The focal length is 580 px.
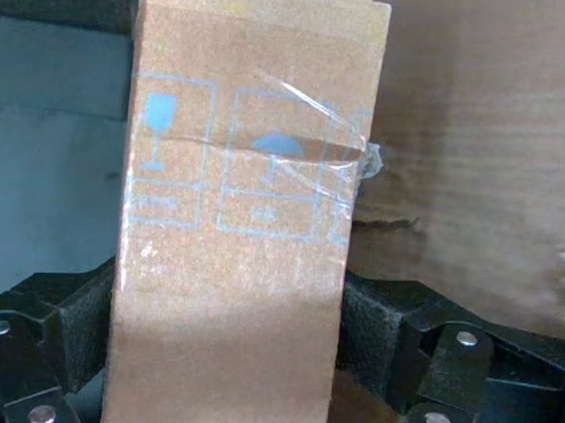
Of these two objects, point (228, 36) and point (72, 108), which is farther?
point (72, 108)

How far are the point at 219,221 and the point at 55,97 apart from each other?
199mm

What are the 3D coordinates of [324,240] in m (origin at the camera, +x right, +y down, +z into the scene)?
(0.009, 0.006, 0.130)

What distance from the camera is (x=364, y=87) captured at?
12.9cm

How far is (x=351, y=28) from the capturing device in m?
0.13

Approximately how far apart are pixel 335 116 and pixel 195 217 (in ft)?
0.12

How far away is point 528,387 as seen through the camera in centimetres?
10.7

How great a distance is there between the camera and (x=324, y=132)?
128 mm

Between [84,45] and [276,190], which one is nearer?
[276,190]

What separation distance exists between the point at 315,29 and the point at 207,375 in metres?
0.08

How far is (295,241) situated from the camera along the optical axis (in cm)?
12.9

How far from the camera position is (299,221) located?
0.422ft

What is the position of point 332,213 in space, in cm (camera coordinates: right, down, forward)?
(1.0, 0.1, 13.0)

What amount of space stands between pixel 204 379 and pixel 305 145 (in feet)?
0.18

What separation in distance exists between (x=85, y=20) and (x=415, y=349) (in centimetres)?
22.5

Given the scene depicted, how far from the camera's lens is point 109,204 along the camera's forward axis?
30.5 cm

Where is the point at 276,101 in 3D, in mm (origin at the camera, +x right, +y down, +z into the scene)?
(-2, -23, 125)

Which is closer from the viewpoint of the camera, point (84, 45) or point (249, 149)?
point (249, 149)

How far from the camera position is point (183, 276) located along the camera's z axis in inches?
4.85

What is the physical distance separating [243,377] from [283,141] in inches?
2.06

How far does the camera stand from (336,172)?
13.0cm
